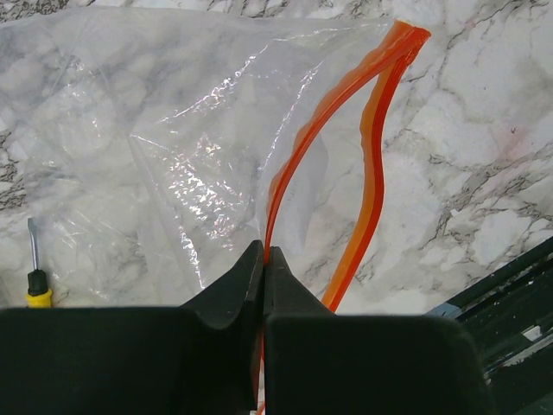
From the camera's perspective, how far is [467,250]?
0.305m

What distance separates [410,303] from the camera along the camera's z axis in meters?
0.316

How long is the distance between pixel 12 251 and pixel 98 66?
0.582 feet

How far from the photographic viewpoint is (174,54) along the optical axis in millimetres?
260

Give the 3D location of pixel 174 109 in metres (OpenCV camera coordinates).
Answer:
(-0.084, -0.082, 0.269)

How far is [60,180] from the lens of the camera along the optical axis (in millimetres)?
280

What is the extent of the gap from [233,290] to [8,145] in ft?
0.935

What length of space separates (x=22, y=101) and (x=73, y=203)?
0.287 feet

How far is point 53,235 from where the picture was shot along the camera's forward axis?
11.45 inches

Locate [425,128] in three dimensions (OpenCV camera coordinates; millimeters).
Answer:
(121, -69, 279)

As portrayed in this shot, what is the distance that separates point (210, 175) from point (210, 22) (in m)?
0.116

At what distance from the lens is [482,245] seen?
0.305 metres

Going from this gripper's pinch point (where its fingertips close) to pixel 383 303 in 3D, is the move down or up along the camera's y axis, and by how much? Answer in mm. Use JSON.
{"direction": "down", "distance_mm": 67}

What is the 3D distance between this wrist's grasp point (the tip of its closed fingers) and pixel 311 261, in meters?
0.160

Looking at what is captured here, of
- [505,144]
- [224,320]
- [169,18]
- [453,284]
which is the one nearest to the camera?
[224,320]

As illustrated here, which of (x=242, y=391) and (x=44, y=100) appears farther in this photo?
(x=44, y=100)

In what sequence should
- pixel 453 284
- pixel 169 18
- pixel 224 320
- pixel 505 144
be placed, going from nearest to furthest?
pixel 224 320 < pixel 169 18 < pixel 505 144 < pixel 453 284

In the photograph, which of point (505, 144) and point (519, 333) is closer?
point (505, 144)

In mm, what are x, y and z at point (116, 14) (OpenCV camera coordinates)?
(-123, -149, 252)

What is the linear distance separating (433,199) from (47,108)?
1.073 ft

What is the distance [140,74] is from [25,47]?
8.7 cm

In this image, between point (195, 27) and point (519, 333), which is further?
point (519, 333)

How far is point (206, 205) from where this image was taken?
0.288 metres

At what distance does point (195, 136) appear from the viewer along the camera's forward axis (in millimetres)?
275

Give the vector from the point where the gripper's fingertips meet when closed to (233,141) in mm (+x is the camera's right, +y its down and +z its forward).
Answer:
(-30, -76, 128)

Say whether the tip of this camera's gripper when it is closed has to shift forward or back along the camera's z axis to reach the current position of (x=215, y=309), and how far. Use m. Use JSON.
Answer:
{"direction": "back", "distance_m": 0.071}

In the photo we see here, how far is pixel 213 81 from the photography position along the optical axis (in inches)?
10.45
